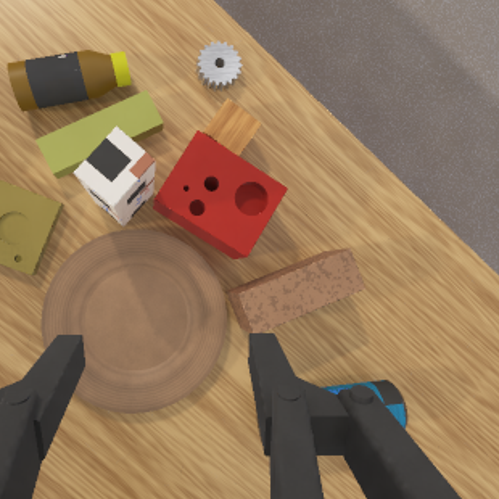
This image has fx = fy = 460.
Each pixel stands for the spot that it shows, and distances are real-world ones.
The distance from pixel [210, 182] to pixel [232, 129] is 54 mm.
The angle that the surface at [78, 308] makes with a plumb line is 67 degrees.
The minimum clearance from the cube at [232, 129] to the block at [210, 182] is 6 mm.
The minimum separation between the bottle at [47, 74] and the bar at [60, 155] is 12 mm.
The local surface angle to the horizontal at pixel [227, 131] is 0 degrees.
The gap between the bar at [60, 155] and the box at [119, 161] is 20 mm.
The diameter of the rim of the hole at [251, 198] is 30 mm.
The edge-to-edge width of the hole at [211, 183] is 13 mm.
